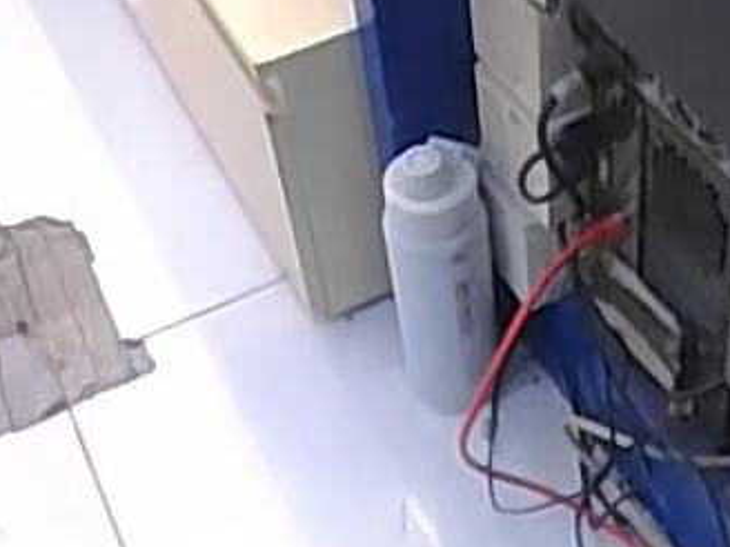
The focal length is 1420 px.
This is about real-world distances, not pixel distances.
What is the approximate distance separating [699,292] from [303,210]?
412mm

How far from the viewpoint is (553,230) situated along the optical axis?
3.438ft

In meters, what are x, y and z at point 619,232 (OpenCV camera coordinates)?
(0.182, -0.029, 1.007)

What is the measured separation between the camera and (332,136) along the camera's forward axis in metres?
1.18

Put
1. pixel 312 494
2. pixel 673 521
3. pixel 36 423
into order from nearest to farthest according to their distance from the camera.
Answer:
1. pixel 673 521
2. pixel 36 423
3. pixel 312 494

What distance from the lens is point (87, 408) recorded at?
51.71 inches

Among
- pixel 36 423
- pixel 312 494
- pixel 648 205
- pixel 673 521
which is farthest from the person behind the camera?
pixel 312 494

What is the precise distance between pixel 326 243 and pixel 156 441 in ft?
0.88

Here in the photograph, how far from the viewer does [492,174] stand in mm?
1085

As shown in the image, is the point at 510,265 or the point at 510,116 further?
the point at 510,265

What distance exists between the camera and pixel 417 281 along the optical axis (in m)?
1.17

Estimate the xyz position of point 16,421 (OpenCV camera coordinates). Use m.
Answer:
(-0.310, 0.132, 1.288)

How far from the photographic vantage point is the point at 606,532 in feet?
3.60

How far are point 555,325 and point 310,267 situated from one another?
229mm

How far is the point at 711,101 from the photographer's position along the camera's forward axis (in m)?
0.82

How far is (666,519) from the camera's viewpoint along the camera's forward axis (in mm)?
1080

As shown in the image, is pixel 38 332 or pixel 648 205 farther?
pixel 38 332

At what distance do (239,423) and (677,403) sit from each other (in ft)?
1.68

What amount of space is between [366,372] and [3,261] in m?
0.39

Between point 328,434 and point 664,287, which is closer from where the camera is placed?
point 664,287

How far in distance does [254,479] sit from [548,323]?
375 millimetres

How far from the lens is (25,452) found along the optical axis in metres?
1.27

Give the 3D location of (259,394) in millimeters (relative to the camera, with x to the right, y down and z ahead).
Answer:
(-100, 115, 1358)
